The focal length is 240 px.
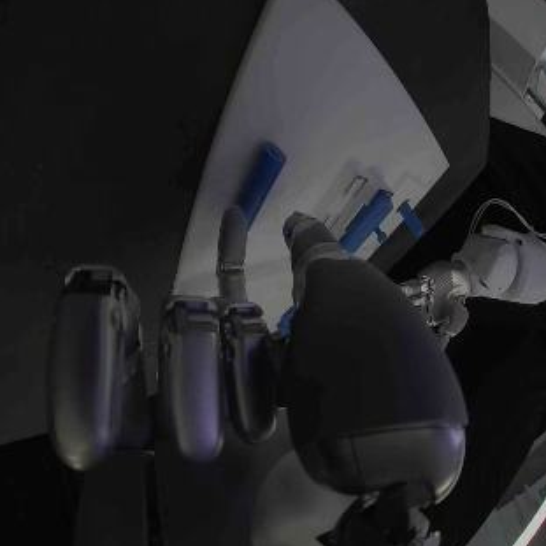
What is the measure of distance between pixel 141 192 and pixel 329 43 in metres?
0.115

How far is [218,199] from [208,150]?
0.028 m

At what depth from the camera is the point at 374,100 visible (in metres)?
0.141

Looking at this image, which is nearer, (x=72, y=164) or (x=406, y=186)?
(x=72, y=164)

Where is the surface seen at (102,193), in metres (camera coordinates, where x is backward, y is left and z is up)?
(-0.099, 0.086, 0.032)

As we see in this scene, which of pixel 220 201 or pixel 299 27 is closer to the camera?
pixel 299 27

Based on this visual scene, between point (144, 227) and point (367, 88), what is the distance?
0.515 feet

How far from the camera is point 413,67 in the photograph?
13.3cm

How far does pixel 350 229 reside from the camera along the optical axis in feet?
0.772

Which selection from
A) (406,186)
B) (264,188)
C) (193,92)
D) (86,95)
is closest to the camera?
(86,95)

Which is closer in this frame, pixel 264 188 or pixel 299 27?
pixel 299 27

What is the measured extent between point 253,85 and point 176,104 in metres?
0.036

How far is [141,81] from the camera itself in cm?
7.5

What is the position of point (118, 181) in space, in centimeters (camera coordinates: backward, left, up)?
(-10.0, 7.7, 3.6)

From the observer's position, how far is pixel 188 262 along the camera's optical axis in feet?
0.538

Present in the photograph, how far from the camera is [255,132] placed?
0.117m

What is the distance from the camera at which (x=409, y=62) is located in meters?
0.128

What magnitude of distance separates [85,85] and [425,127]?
27.5 centimetres

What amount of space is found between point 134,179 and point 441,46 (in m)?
0.230

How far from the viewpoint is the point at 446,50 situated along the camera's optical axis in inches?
5.13

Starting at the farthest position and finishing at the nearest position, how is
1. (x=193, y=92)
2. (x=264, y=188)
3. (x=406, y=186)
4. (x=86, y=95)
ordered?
1. (x=406, y=186)
2. (x=264, y=188)
3. (x=193, y=92)
4. (x=86, y=95)

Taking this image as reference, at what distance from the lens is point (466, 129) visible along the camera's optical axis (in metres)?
0.258

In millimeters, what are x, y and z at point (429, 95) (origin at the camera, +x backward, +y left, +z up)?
(-166, -142, 130)
